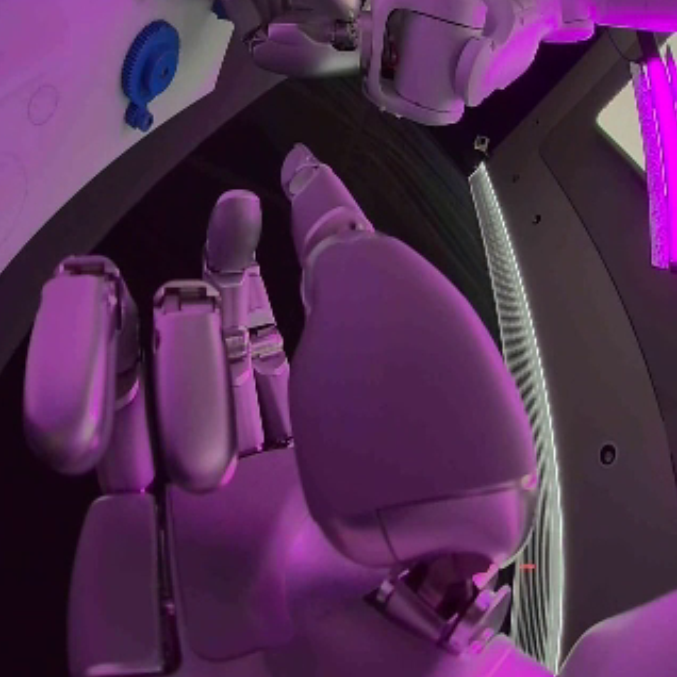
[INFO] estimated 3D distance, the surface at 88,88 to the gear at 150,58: 0.05m.
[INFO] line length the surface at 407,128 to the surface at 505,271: 1.16m.
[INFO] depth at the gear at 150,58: 0.14m.
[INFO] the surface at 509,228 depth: 1.95m.
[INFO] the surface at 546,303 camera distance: 1.49m.
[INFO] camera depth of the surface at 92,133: 0.14m.
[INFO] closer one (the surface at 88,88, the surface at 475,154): The surface at 88,88.
